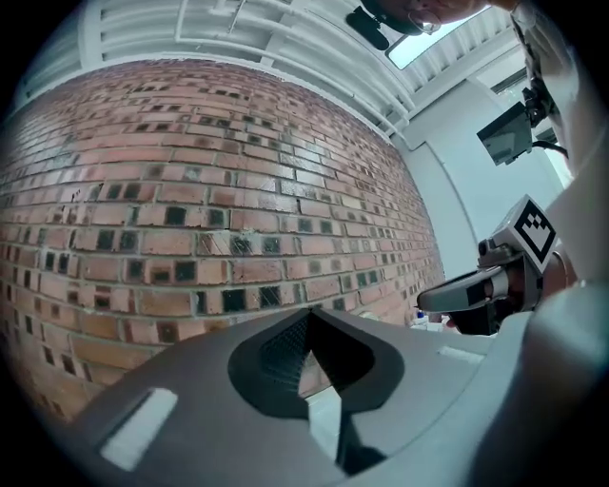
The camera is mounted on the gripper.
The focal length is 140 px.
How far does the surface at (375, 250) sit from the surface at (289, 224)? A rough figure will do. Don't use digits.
three hundred seventy-four millimetres

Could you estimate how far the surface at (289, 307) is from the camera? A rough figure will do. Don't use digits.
three hundred twenty-four millimetres

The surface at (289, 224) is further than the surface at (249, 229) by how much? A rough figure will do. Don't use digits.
fifty-nine millimetres

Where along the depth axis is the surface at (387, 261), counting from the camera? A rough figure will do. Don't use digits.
five hundred seventy-eight millimetres

